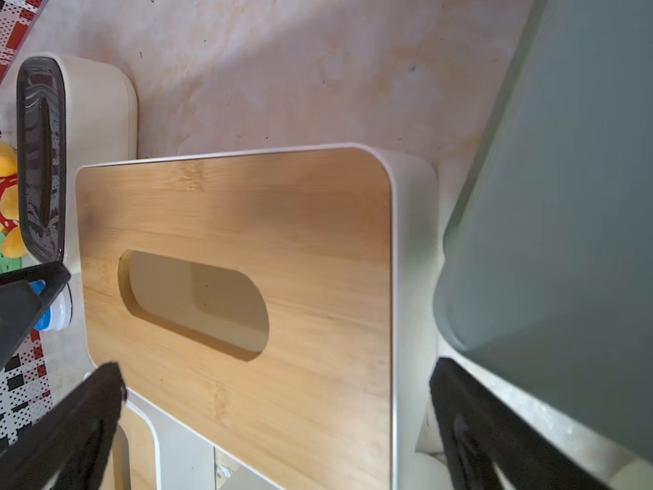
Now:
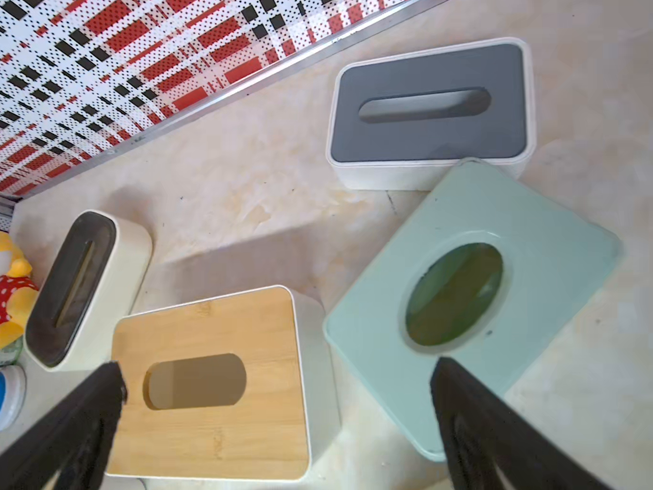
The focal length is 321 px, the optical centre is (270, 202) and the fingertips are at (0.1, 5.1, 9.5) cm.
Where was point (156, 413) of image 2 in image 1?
[138, 321]
